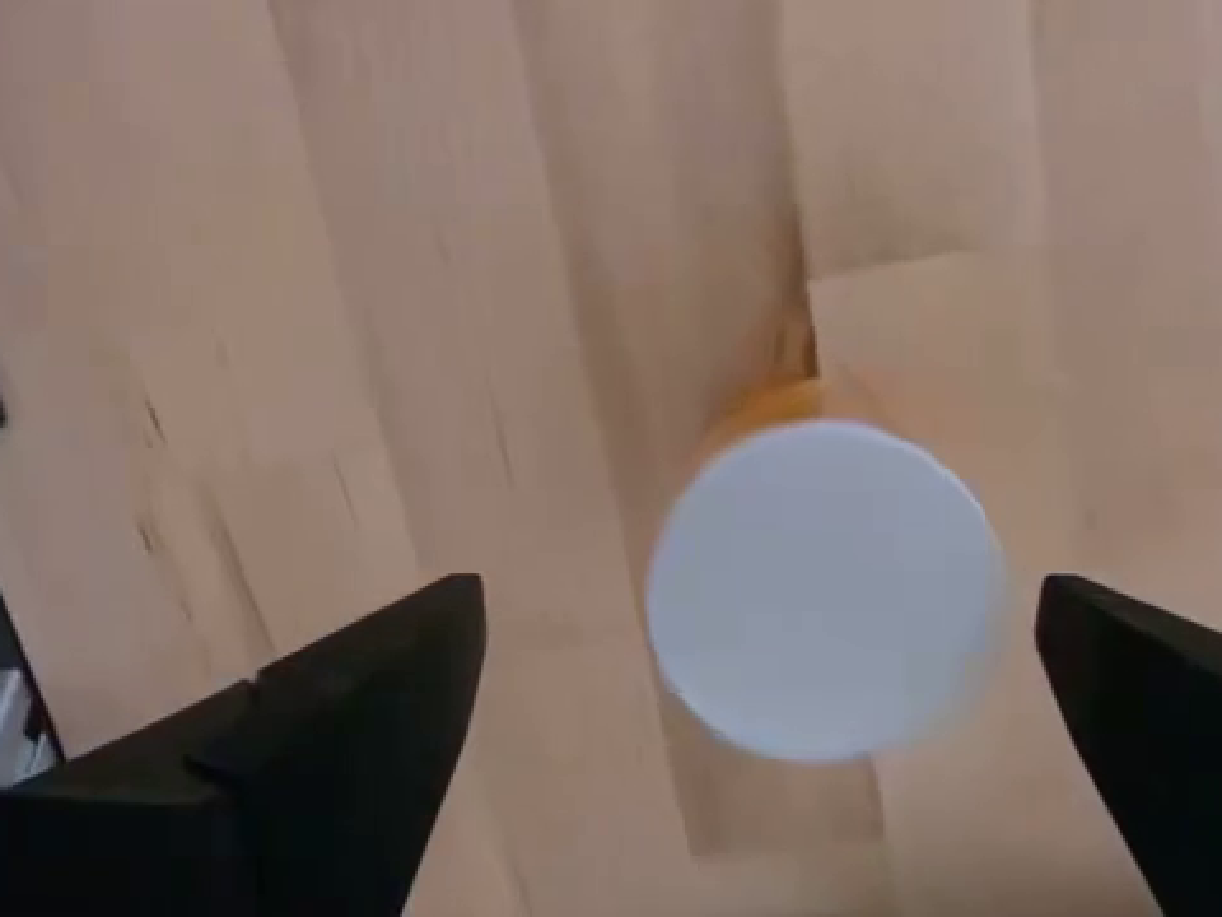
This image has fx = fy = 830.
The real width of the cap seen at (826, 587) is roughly 3.9 cm.
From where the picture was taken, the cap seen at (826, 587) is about 9.4 cm away.
